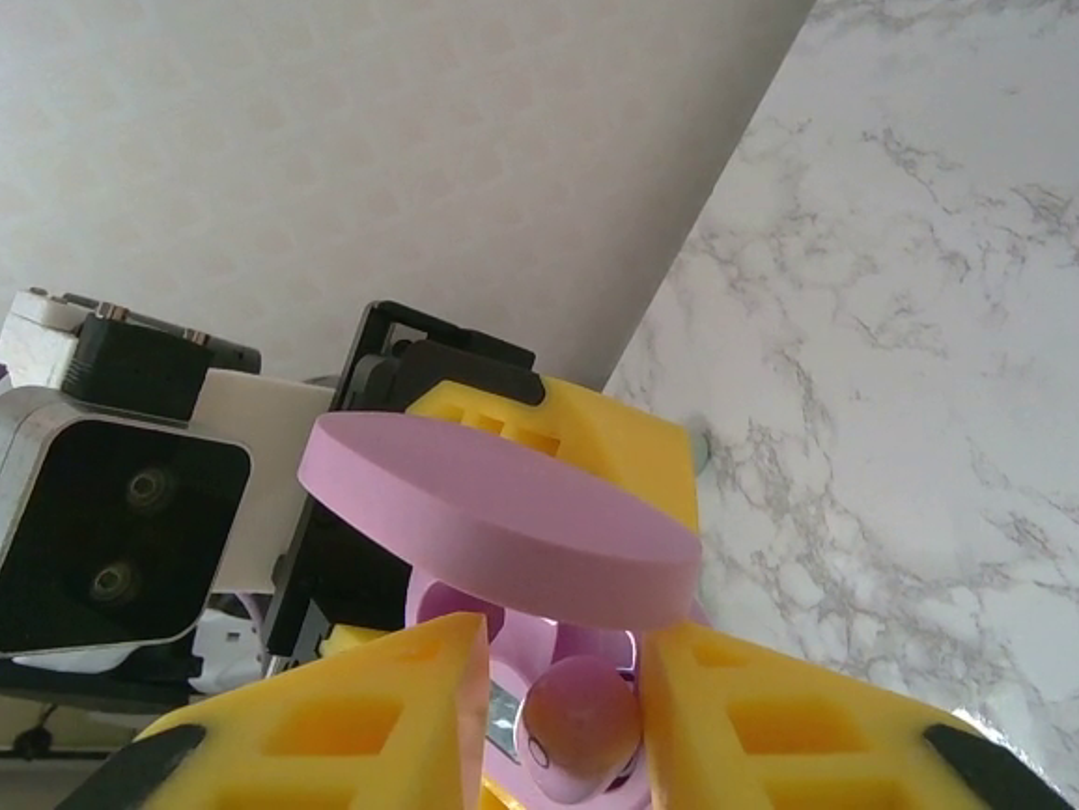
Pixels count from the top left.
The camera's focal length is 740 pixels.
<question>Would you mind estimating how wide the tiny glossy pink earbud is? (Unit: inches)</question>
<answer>0.7</answer>
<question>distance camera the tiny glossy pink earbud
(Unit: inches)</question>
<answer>3.6</answer>
